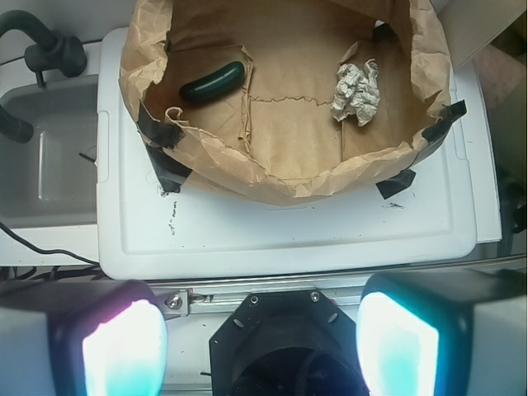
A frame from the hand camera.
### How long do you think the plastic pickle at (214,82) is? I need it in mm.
About 73 millimetres

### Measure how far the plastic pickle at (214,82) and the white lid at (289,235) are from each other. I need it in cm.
About 18.0 centimetres

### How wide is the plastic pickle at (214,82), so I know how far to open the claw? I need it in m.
About 0.026 metres

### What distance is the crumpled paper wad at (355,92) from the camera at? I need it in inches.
About 10.3 inches

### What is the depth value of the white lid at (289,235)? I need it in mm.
About 286 millimetres

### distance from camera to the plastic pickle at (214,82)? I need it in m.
About 0.285 metres

